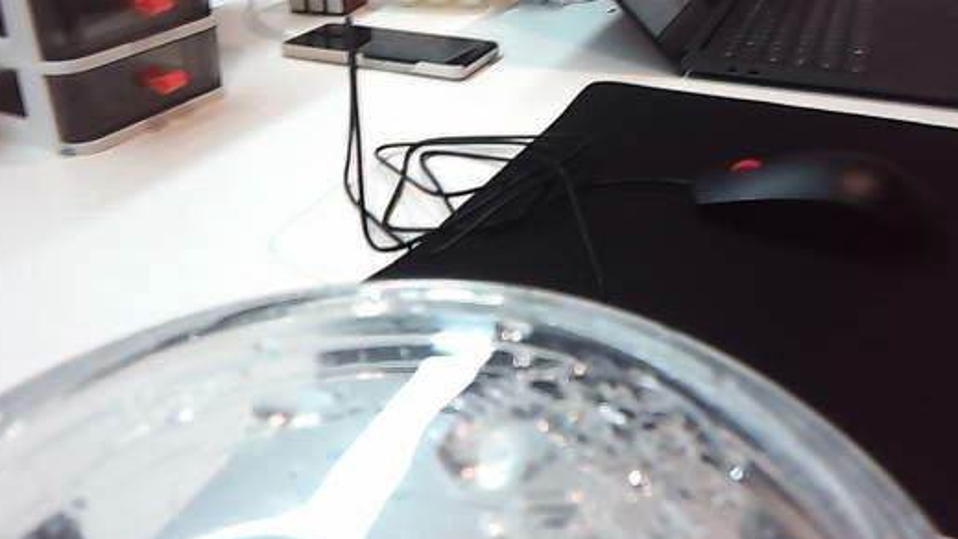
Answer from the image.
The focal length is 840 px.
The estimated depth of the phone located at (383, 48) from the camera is 26.3 inches.
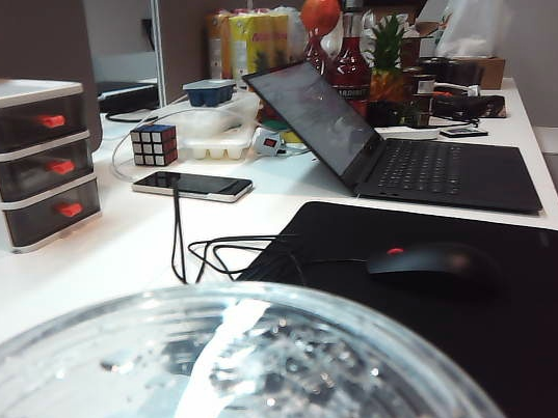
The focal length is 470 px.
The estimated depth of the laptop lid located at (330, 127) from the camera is 28.7 inches.
